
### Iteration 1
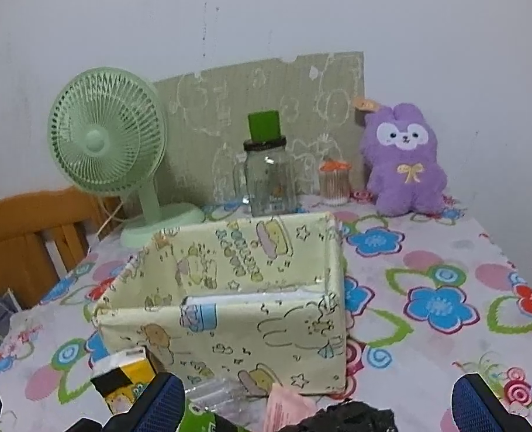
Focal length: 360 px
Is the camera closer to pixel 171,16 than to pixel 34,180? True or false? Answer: True.
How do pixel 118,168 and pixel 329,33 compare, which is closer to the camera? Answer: Pixel 118,168.
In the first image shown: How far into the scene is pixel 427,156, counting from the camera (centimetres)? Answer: 56.0 cm.
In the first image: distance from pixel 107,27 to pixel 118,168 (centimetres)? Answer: 38.1 cm.

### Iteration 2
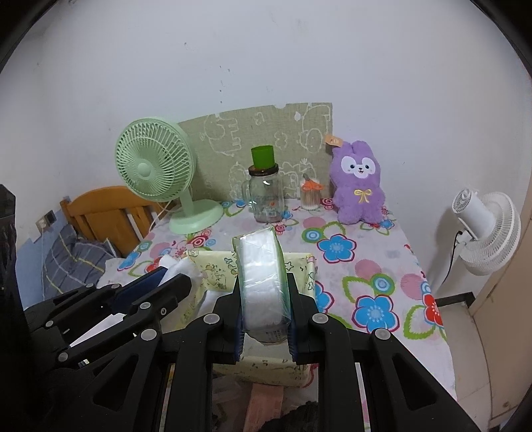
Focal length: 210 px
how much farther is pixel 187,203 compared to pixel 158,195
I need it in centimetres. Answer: 11.2 cm.
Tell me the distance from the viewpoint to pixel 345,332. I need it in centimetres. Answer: 6.7 cm.

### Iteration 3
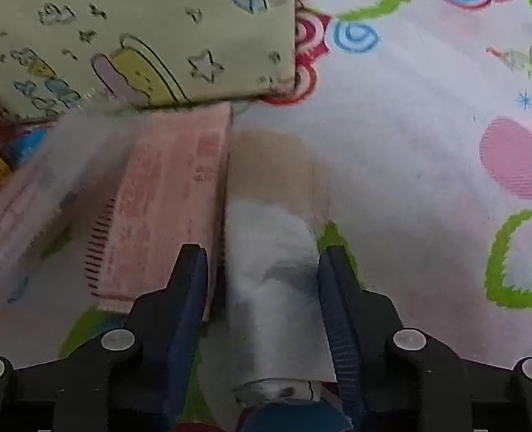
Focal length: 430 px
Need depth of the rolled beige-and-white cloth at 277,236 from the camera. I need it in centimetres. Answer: 12.9 cm.

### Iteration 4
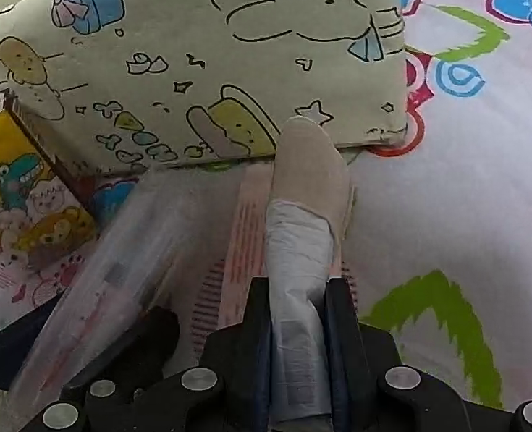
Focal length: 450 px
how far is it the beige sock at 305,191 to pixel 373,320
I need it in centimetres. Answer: 4.9 cm.
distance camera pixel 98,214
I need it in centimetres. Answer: 19.4 cm.
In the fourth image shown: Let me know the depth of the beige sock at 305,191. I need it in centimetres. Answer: 12.2 cm.
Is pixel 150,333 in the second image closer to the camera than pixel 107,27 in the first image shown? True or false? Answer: True.

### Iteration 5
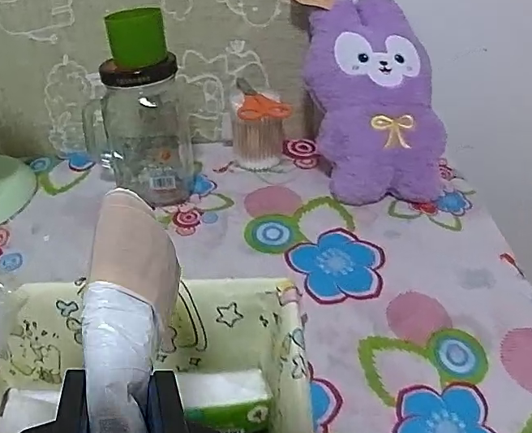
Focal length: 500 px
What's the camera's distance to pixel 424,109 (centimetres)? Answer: 47.5 cm.
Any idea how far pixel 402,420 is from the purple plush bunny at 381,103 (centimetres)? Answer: 28.8 cm.
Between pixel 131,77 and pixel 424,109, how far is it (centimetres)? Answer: 28.1 cm.
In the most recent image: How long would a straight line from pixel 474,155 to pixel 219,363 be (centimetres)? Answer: 51.7 cm.
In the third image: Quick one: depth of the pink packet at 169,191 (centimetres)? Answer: 15.1 cm.

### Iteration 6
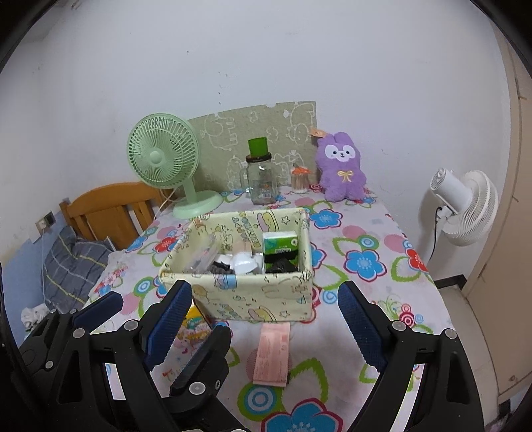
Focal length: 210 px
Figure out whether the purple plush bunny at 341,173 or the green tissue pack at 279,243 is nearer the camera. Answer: The green tissue pack.
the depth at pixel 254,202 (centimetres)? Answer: 59.3 cm.
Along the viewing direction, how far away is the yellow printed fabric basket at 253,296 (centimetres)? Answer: 23.3 cm.
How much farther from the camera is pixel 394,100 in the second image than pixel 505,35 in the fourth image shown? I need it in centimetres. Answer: 19.7 cm.
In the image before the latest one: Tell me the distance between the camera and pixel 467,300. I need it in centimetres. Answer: 37.9 cm.
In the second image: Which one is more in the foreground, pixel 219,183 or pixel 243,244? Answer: Pixel 243,244.
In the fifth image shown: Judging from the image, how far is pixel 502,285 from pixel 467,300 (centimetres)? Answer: 4.5 cm.
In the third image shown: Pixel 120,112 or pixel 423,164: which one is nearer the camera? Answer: Pixel 423,164.
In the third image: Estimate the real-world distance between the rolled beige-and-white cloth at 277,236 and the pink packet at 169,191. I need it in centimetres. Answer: 4.6 cm.
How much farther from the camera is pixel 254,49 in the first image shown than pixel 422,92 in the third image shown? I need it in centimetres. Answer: 47.8 cm.
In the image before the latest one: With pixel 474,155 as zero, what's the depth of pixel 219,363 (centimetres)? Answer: -37.4 cm.
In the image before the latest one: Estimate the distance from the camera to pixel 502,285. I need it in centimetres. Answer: 39.4 cm.
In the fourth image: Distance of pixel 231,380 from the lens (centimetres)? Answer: 8.1 cm.
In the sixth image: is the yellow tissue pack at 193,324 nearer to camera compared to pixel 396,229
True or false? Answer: True.
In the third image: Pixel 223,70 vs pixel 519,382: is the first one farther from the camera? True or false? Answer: True.
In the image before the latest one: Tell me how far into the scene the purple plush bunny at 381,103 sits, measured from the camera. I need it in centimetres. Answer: 46.3 cm.
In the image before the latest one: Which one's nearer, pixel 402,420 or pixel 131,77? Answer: Pixel 402,420.
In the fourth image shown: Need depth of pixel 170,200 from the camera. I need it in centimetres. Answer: 15.8 cm.
